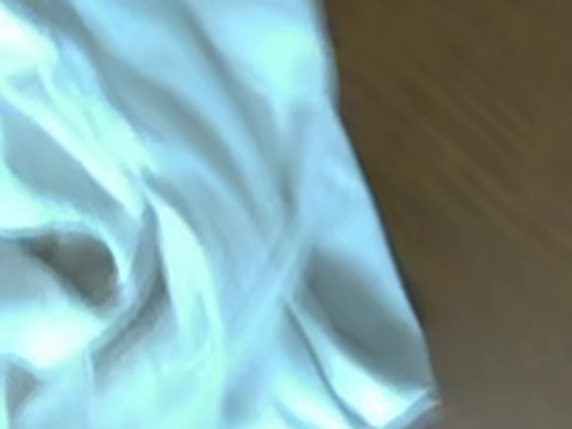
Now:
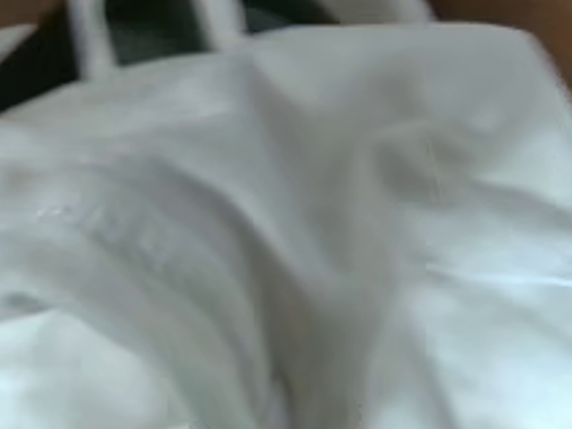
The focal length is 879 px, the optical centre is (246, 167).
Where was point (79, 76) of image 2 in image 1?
out of view
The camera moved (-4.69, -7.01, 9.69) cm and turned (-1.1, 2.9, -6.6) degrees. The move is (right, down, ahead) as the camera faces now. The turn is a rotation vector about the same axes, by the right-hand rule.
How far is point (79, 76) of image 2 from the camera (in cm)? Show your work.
Same point in image 1: out of view, so can't triangulate
Depth ≈ 17.0 cm
